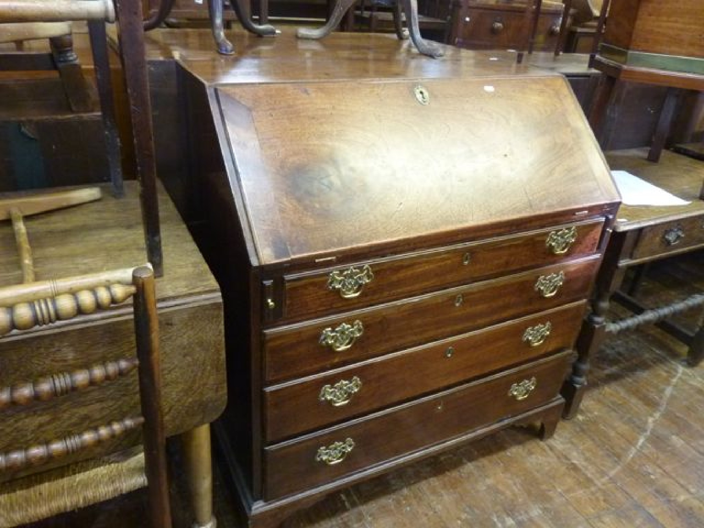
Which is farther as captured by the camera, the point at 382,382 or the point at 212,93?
the point at 382,382

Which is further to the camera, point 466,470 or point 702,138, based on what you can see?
point 702,138

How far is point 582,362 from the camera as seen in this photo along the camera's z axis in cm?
183

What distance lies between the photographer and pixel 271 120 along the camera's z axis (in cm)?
113

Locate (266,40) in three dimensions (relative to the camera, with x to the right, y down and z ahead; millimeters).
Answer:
(-249, -652, 1670)

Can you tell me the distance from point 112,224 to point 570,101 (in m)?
1.16

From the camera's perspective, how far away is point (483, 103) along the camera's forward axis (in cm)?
137

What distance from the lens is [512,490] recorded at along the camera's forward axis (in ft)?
5.47

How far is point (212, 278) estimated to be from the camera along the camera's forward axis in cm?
105

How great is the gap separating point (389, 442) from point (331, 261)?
2.03 ft

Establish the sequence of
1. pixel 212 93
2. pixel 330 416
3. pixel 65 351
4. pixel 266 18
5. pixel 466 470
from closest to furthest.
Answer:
pixel 65 351 → pixel 212 93 → pixel 330 416 → pixel 466 470 → pixel 266 18

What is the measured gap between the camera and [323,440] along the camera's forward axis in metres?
1.35

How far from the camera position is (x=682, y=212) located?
173 cm

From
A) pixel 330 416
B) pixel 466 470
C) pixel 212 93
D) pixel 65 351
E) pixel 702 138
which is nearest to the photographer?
pixel 65 351

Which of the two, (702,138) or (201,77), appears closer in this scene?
(201,77)

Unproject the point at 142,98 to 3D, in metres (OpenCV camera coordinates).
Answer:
(-0.33, -0.26, 0.91)

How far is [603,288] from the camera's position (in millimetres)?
1721

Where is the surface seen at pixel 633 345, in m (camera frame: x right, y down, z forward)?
(1.16, 0.34, 2.37)

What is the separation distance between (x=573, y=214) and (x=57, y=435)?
1.20 meters

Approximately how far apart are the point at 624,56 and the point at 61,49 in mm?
1593

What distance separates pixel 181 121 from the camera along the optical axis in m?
1.35

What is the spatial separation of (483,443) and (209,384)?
1.06 meters

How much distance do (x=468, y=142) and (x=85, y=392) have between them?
94cm
